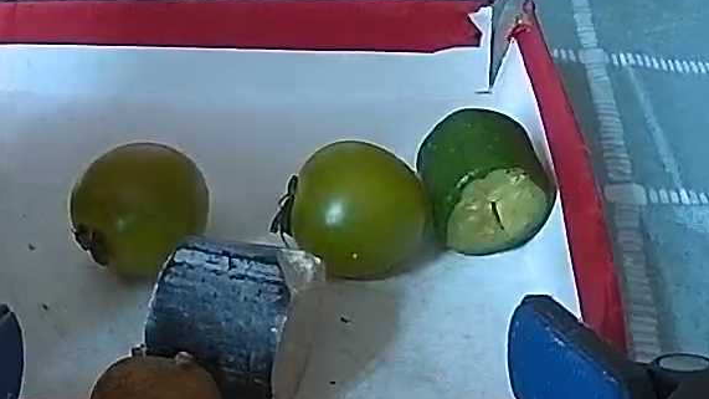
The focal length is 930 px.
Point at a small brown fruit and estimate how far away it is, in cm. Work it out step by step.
Location: (157, 379)
Edge pixels: (97, 380), (217, 390)
Apparent size = √((217 − 97)² + (390 − 380)²) = 120 px
Physical size ≈ 2.4 cm
Distance from the camera = focal length × physical size / apparent size = 930 × 2.4 / 120 = 18.6 cm
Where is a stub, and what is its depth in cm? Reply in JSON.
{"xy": [231, 316], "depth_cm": 18.4}
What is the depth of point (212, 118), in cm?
31.4
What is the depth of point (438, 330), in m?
0.219
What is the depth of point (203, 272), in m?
0.190
